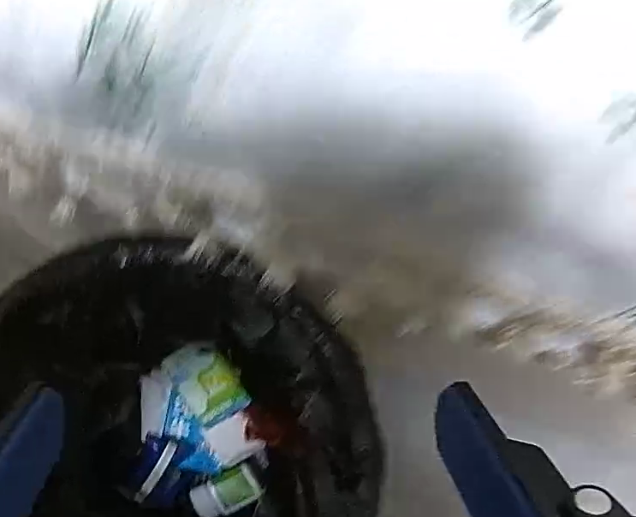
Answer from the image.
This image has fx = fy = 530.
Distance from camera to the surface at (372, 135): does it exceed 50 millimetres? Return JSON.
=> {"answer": true}
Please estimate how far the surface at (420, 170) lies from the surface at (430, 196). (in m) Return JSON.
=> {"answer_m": 0.007}
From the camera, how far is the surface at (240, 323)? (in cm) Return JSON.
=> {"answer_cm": 37.5}
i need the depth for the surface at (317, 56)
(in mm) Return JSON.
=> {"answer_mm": 103}
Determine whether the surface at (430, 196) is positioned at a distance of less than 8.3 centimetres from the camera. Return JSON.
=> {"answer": false}
